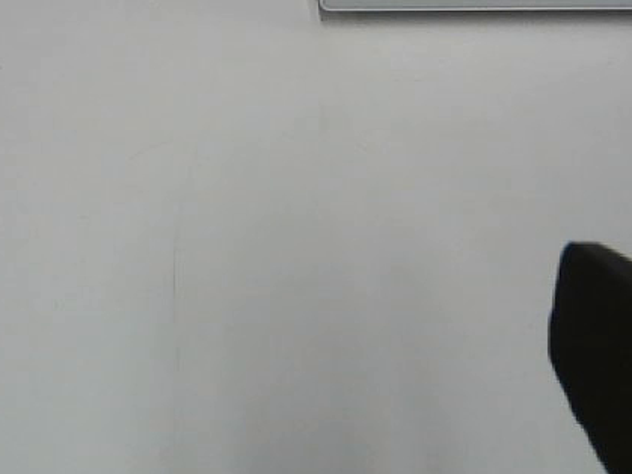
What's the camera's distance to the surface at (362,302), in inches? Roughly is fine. Roughly 16 inches
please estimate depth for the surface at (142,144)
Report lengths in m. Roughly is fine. Roughly 0.45 metres
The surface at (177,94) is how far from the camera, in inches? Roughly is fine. Roughly 19 inches
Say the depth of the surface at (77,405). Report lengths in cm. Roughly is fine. Roughly 36 centimetres
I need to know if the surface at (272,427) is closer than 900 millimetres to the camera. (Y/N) Y
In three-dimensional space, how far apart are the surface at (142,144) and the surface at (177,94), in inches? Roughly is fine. Roughly 2 inches
